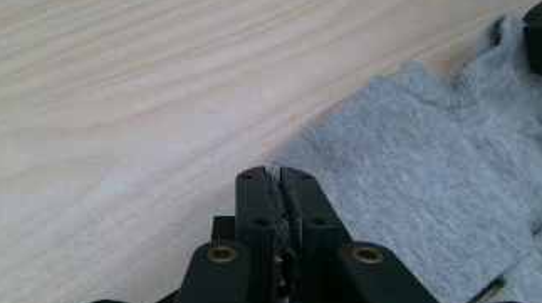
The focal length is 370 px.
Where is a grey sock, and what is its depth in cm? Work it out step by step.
Location: (452, 161)
Edges: (378, 79), (540, 225)
Apparent size = √((540 - 378)² + (225 - 79)²) = 218 px
True size ≈ 7.1 cm
Distance from the camera = focal length · true size / apparent size = 370 · 7.1 / 218 = 12.1 cm
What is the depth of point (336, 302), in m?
0.072
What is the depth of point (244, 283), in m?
0.063
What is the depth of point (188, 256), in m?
0.115
